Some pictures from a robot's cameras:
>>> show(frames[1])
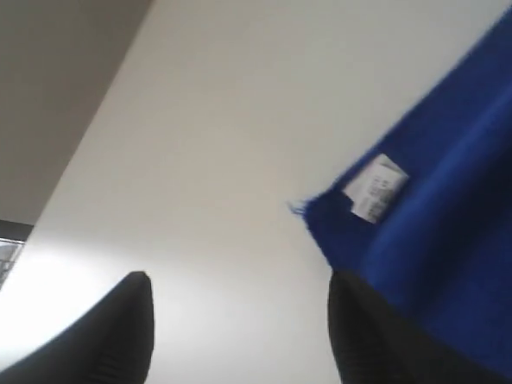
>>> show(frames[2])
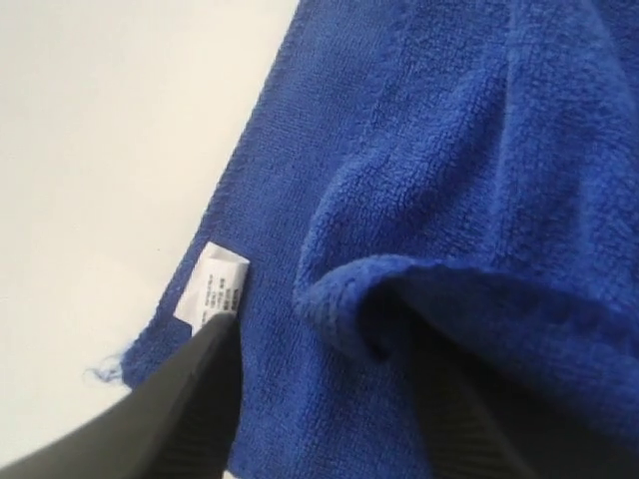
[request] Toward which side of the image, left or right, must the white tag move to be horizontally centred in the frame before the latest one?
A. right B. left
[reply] B.
